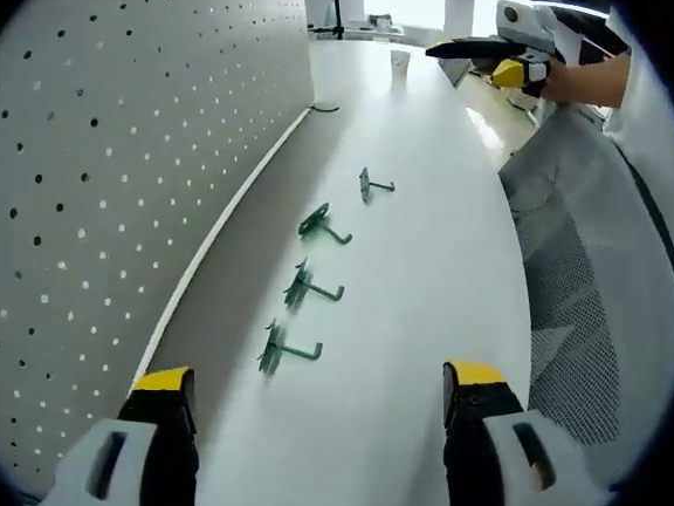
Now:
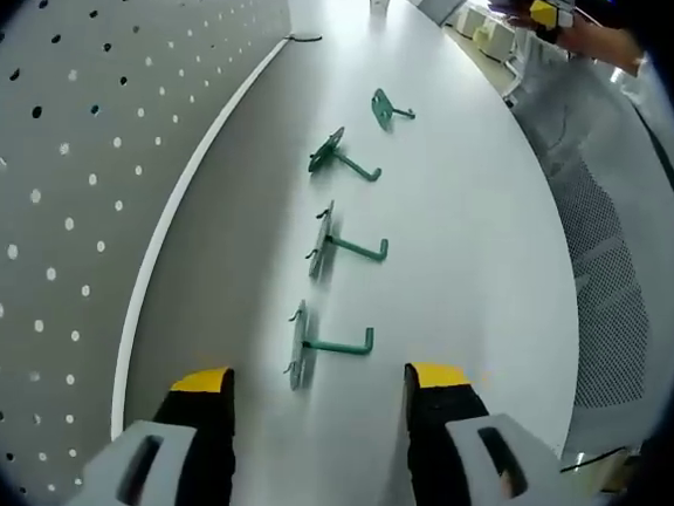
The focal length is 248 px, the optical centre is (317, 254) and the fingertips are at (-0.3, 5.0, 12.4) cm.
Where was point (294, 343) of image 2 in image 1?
[266, 343]
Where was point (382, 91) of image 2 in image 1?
[366, 170]
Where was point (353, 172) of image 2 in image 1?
[331, 237]
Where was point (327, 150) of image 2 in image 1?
[314, 220]
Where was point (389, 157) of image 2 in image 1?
[362, 225]
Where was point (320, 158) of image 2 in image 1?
[308, 225]
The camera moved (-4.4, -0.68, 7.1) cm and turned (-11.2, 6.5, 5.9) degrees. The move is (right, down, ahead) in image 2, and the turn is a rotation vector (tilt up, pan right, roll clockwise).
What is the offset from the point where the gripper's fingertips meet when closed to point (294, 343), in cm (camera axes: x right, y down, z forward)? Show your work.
In image 1: (266, 343)
Lens distortion: small
Without the rotation = (266, 343) rotated by (11.2, -6.5, -5.9) degrees = (246, 299)
Parallax in x = 246 - 294 = -48 px
Pixels from centre = 246 - 317 = -71 px
Depth = (focal length * move right - pixels from centre * move ahead) / parallax = (248 * (-4.4) - (-71) * 7.1) / (-48) = (-1091.2 - (-504.1)) / (-48) = -587.1 / (-48) = 12.2 cm
Right of the camera ≈ -1.2 cm
Down from the camera ≈ 4.6 cm
Offset = (right, down, depth) - fingertips = (-1.2, 4.6, 12.2) - (-0.3, 5.0, 12.4) = (-0.9, -0.4, -0.2) cm
Would the fingertips close on that exact spot? yes
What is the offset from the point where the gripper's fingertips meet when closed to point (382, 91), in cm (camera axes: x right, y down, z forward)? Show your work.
In image 1: (366, 170)
Lens distortion: too large to triangulate
Depth ≈ 18.6 cm
Right of the camera ≈ 5.9 cm
Down from the camera ≈ -14.9 cm
Offset = (right, down, depth) - fingertips = (5.9, -14.9, 18.6) - (-0.3, 5.0, 12.4) = (6.2, -19.9, 6.2) cm
Would the fingertips close on that exact spot? no
